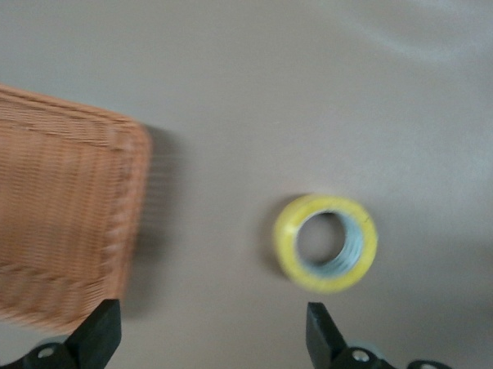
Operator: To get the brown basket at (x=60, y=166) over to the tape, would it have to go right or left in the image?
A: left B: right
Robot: B
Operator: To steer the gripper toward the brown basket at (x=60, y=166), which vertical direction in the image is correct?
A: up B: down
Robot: A
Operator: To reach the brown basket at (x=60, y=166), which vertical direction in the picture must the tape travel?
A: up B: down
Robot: A
